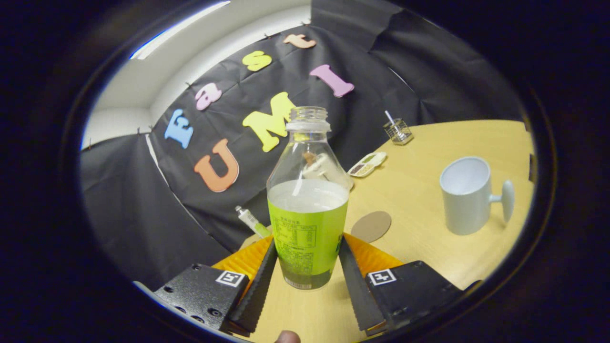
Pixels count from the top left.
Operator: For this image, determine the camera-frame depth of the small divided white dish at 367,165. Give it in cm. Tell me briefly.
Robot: Close to 61.5 cm.
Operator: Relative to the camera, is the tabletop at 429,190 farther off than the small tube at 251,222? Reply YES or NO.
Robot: NO
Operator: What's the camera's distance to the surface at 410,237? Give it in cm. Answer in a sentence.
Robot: It's about 19.9 cm away.
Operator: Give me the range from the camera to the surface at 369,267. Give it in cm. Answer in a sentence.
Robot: The camera is 7.7 cm from the surface at 369,267.
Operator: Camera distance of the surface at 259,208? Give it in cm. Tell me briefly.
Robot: 83.4 cm or so.
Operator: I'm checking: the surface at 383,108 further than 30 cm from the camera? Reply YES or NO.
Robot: YES
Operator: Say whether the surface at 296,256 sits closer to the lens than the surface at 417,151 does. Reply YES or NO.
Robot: YES
